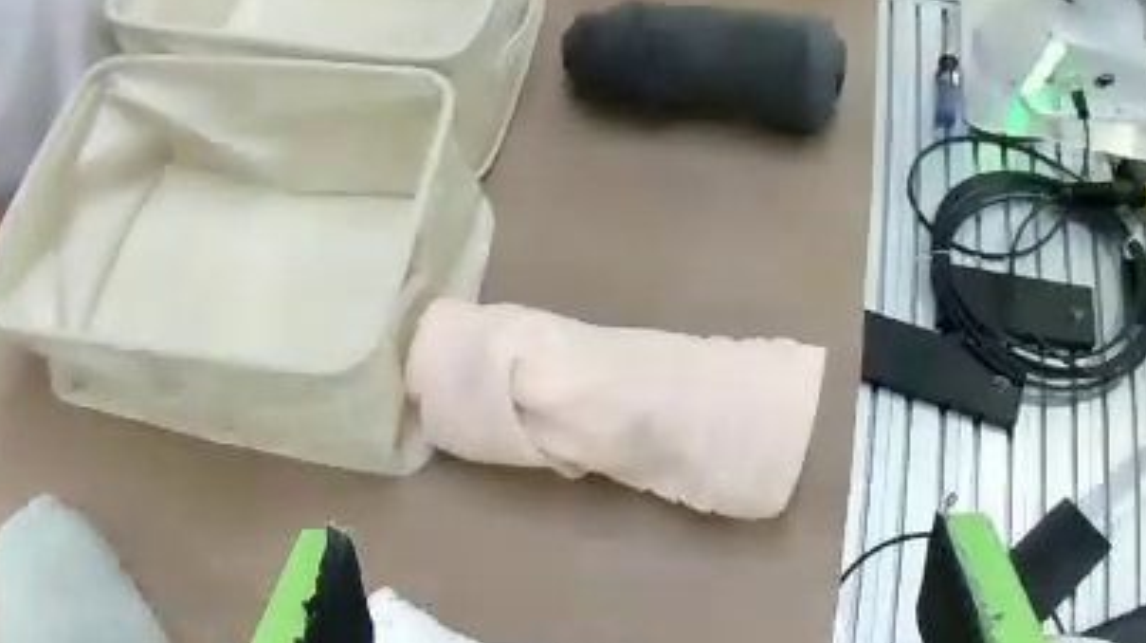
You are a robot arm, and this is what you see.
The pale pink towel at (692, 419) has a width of 0.08 metres.
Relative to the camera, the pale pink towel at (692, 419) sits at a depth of 0.57 metres.
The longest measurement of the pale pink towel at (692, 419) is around 0.24 metres.
